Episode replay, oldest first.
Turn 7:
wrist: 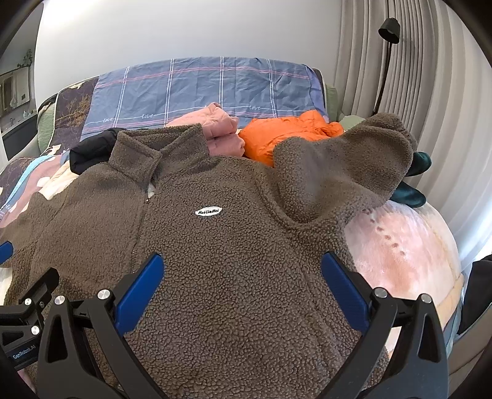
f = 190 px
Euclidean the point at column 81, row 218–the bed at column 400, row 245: 56.1 cm
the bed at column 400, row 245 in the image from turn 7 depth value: 23.9 cm
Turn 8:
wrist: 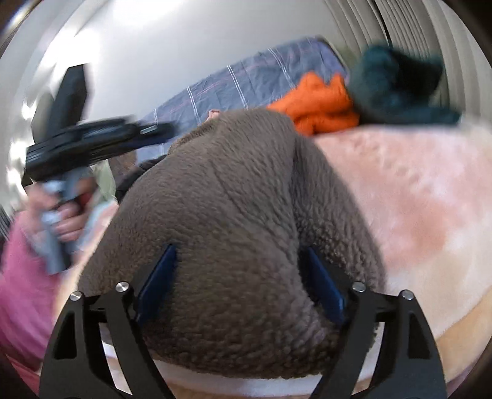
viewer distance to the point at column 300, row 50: 98.5 cm
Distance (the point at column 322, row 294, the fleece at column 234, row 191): 7.6 cm
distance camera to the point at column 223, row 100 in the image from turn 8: 114.3 cm
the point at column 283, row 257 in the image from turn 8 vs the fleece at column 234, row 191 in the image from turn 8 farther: the fleece at column 234, row 191 in the image from turn 8
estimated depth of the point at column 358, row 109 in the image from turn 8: 30.5 cm
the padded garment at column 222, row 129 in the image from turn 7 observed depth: 42.9 cm
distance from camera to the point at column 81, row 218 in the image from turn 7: 24.5 cm
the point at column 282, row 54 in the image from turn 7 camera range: 109.3 cm
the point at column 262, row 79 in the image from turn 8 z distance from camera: 107.1 cm
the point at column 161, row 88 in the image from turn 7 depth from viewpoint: 93.5 cm
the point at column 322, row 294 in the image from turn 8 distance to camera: 8.1 cm
